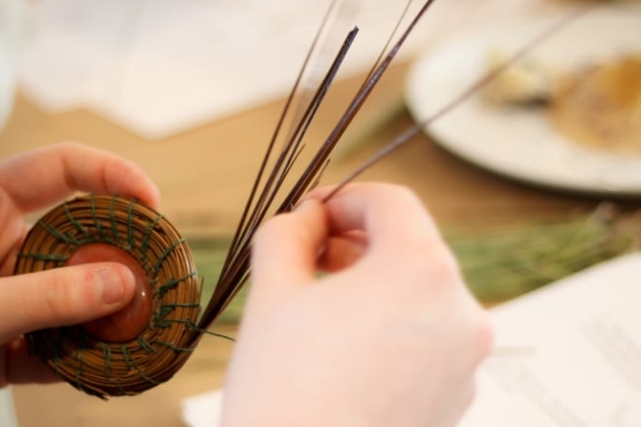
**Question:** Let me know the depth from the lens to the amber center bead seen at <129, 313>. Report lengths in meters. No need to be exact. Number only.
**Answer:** 0.38

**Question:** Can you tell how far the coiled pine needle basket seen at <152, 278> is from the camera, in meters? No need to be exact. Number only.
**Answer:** 0.38

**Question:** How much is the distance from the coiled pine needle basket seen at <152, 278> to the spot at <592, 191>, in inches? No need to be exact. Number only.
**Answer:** 10

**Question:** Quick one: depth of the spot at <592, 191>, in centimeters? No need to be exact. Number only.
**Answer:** 54

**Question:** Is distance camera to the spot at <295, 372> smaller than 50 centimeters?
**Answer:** yes

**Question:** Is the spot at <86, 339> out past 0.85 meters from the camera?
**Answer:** no

